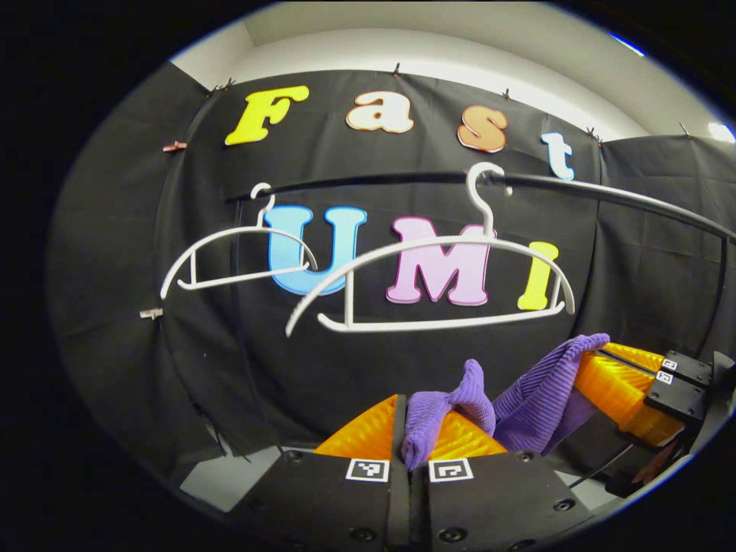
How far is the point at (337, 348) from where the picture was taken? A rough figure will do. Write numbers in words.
Eight hundred twenty-four millimetres.

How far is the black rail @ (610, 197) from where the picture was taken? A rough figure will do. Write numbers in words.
One hundred forty-four millimetres.

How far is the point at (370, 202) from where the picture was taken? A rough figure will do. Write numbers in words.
Seven hundred forty-seven millimetres.

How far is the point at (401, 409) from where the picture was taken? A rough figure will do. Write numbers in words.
One hundred eleven millimetres.

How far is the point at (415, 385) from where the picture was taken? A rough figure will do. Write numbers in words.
Eight hundred fifty-four millimetres.

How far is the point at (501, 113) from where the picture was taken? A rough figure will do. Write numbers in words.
Six hundred eighty-seven millimetres.

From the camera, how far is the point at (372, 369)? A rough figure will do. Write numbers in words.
Eight hundred thirty-nine millimetres.

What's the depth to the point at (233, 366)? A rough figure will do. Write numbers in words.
Eight hundred fifty-five millimetres.

